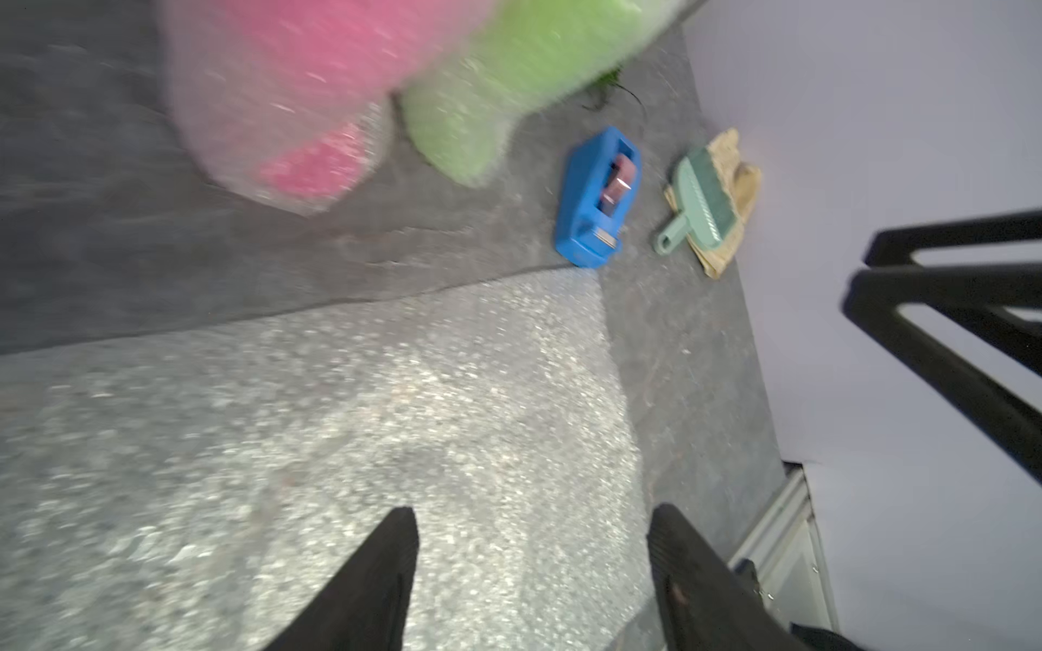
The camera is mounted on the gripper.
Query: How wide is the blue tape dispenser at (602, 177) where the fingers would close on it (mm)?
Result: About 64 millimeters
